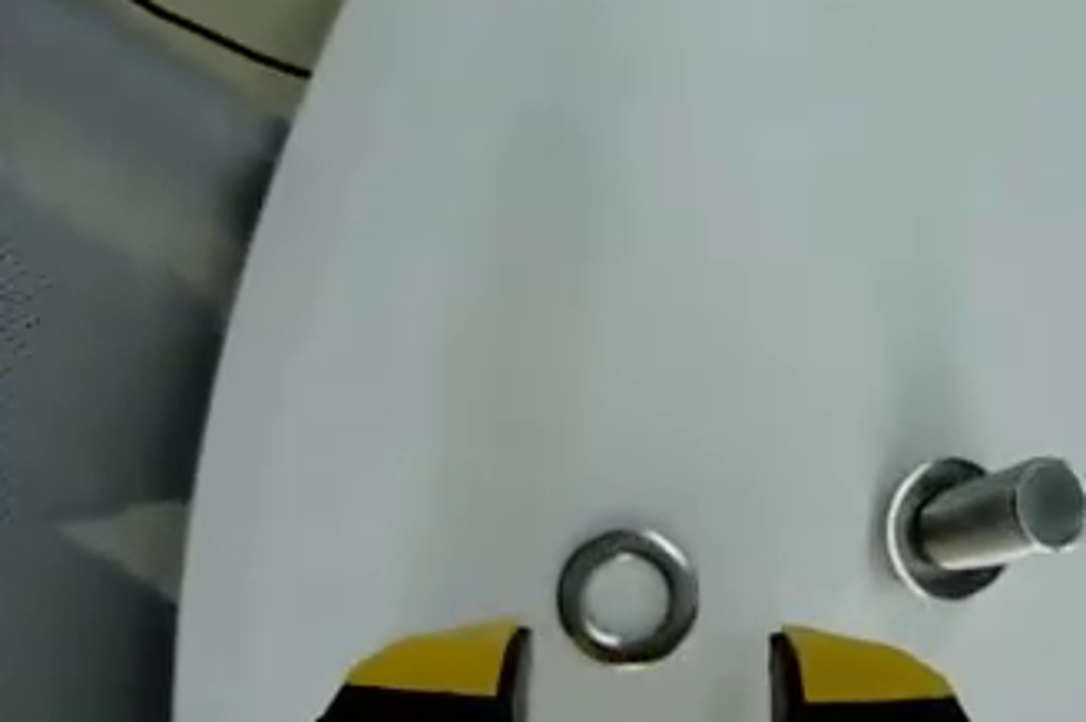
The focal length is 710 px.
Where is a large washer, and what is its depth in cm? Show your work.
Location: (627, 594)
Edge pixels: (557, 596), (696, 596)
Span in the image = 696 - 557 = 139 px
Physical span ~ 3.4 cm
Distance from the camera = focal length * physical span / span in the image = 710 * 3.4 / 139 = 17.4 cm
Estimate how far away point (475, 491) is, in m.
0.17
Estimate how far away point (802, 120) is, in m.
0.21
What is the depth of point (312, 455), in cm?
18.2
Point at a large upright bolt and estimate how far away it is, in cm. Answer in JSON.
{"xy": [985, 518], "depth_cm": 11.3}
